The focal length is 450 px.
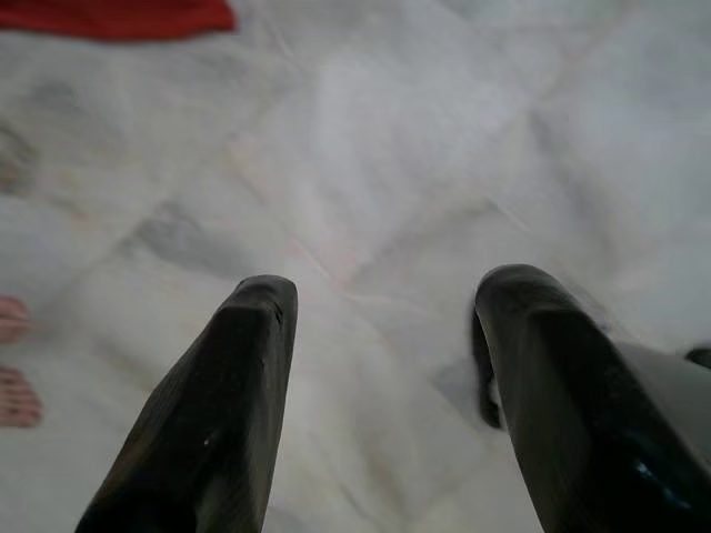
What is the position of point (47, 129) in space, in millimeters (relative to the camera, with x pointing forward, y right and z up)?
(813, -555, 247)

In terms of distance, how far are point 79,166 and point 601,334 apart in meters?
0.889

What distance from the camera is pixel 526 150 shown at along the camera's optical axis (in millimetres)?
597

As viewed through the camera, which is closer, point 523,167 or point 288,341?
point 288,341

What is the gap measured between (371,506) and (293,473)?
4.65 inches

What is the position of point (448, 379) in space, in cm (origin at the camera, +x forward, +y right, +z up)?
(61.1, 12.6, -15.3)

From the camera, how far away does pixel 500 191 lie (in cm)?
60.5

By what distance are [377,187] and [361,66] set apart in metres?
0.170

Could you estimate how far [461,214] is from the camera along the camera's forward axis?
61.5cm

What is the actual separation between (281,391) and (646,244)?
0.632 m

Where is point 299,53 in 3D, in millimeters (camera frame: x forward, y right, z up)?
(638, -79, 302)

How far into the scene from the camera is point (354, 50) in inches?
24.73

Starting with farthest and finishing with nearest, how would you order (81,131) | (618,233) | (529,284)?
(81,131)
(618,233)
(529,284)

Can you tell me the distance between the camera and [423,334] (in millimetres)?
617

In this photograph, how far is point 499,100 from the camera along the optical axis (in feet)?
1.970

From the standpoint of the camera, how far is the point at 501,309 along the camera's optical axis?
0.298ft

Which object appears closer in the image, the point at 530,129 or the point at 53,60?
the point at 530,129

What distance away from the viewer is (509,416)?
0.291 ft

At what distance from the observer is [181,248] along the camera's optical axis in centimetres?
66.6

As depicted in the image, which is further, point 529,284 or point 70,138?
point 70,138

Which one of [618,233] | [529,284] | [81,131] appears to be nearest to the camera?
[529,284]

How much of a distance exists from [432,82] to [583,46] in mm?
200

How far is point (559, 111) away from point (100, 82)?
757 mm
